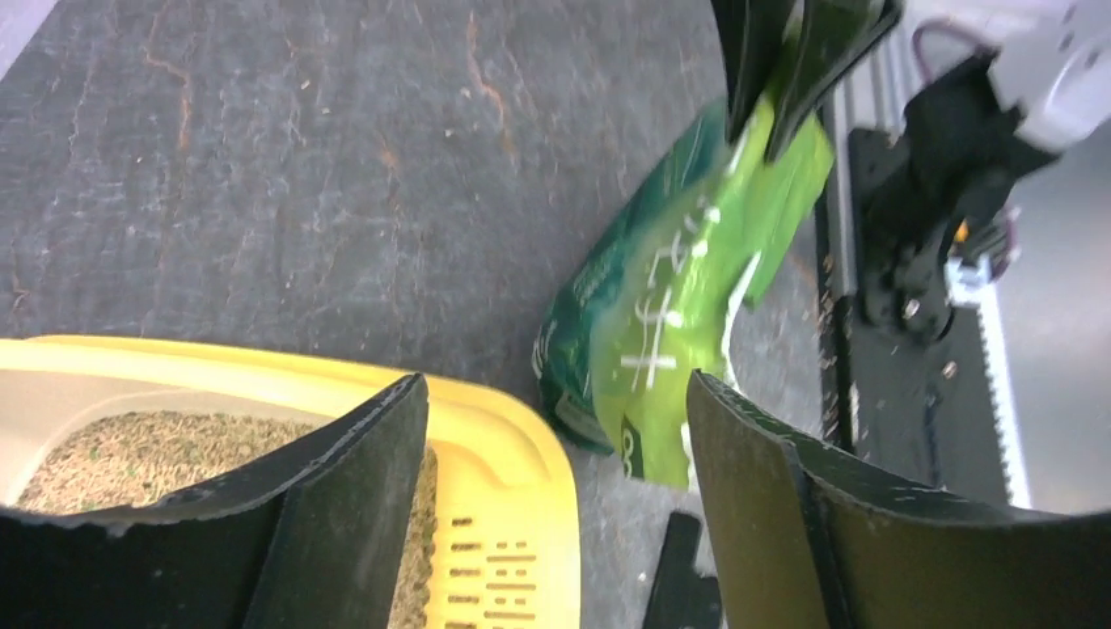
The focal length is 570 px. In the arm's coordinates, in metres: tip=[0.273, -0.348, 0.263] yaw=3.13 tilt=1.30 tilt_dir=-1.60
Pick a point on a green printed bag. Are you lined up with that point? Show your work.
Green printed bag: at (684, 261)
Going straight down, the gripper lands at: (547, 476)
Gap right in the image ≈ 0.054 m
Gap up in the image ≈ 0.070 m
Image right, in the arm's axes = (cos(yaw), sin(yaw)) = (cos(3.13), sin(3.13)) = (-1.000, 0.012)
Image up, in the arm's axes = (-sin(yaw), cos(yaw)) = (-0.012, -1.000)
Move = gap right × image right + gap up × image up = 0.054 × (-1.000, 0.012) + 0.070 × (-0.012, -1.000) = (-0.055, -0.069) m
New position = tip + move = (0.273, -0.348) + (-0.055, -0.069) = (0.218, -0.417) m
Distance to move = √((-0.055)² + (-0.069)²) = 0.088 m
Lined up (within 0.02 m)? 0.088 ≥ 0.02, so no
